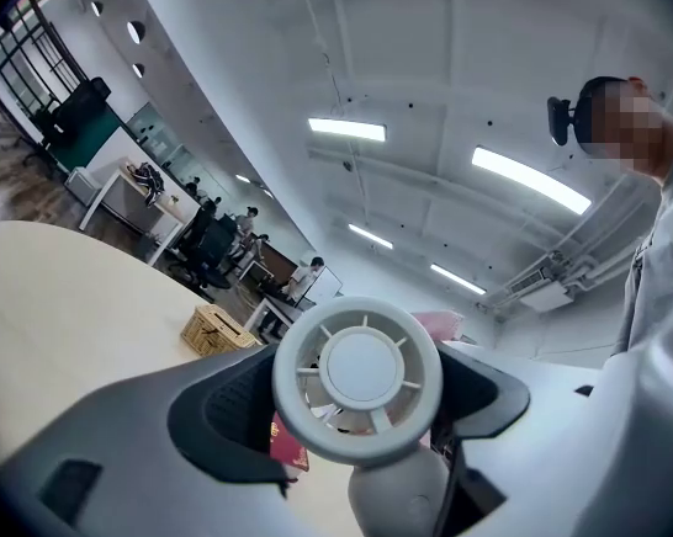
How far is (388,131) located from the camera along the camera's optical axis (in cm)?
241.1

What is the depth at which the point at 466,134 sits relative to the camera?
1729 millimetres

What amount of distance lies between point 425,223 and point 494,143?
2.024m

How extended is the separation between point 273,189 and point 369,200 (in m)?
2.149

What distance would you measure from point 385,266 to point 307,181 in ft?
10.029

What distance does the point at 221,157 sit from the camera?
556.7 cm

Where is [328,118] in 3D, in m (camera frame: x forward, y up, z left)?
(1.984, 1.924, 0.138)

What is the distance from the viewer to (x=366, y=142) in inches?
111.52

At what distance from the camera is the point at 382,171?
306.4 cm

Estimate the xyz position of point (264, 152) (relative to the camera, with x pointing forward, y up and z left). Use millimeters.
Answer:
(3063, 2177, 1407)

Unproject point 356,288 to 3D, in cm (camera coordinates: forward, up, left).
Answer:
(510.2, -56.6, -55.3)

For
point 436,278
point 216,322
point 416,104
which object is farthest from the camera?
point 436,278

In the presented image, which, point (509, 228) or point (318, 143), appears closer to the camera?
point (509, 228)

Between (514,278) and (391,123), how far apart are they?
316.7 centimetres

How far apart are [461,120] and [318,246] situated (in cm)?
481.3

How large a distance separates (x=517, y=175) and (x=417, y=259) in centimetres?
359.8

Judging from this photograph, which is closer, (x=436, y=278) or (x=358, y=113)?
(x=358, y=113)

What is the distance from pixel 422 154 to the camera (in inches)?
94.93

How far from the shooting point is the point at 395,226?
4.293m

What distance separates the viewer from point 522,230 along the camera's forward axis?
6.708 ft

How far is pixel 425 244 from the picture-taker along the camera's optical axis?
12.928 ft

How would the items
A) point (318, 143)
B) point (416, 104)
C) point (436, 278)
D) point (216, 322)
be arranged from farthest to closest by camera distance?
point (436, 278)
point (318, 143)
point (416, 104)
point (216, 322)

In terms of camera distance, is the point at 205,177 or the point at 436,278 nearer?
the point at 436,278
